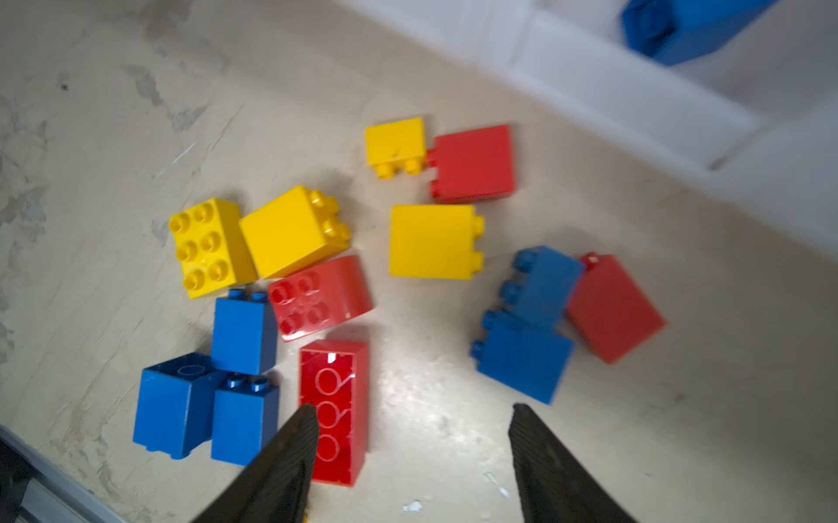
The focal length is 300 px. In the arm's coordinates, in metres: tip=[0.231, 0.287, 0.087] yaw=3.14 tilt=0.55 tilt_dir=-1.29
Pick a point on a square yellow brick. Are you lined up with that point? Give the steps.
Square yellow brick: pixel (434, 233)
Going straight down, the gripper lands at: (432, 359)
Gap right in the picture ≈ 0.005 m
Gap up in the picture ≈ 0.063 m
Picture right, in the arm's axes = (cos(yaw), sin(yaw)) = (cos(3.14), sin(3.14)) = (-1.000, 0.002)
Picture up, in the arm's axes = (-sin(yaw), cos(yaw)) = (-0.002, -1.000)
Move = gap right * picture right + gap up * picture up = 0.005 * (-1.000, 0.002) + 0.063 * (-0.002, -1.000) = (-0.005, -0.063) m
Target = tip + move = (0.231, 0.287) + (-0.005, -0.063) = (0.226, 0.224) m
Distance to move = sqrt((-0.005)^2 + (-0.063)^2) = 0.063 m
Lined up (within 0.02 m)? 0.063 >= 0.02, so no
